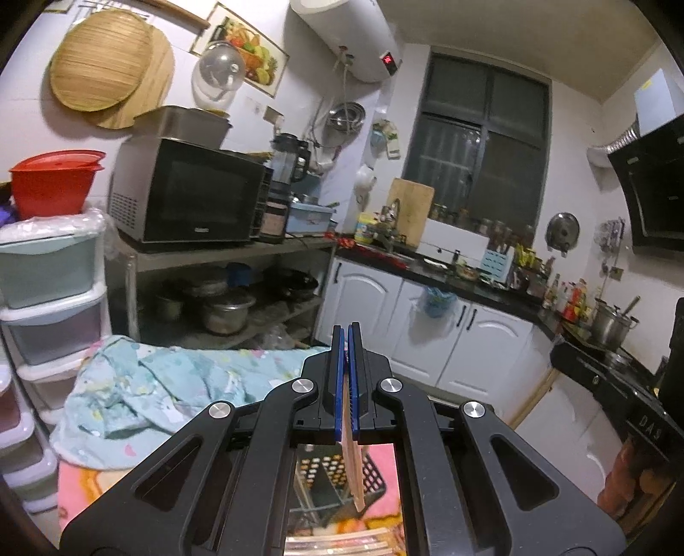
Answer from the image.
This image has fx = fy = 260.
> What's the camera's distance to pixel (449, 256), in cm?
182.8 cm.
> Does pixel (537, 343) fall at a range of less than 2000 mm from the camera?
Yes.
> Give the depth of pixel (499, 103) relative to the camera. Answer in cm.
160.6 cm.
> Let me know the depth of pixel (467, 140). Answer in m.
1.801 m.
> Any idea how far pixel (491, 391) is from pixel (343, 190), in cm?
164.2 cm.
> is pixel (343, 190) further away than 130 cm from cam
Yes.
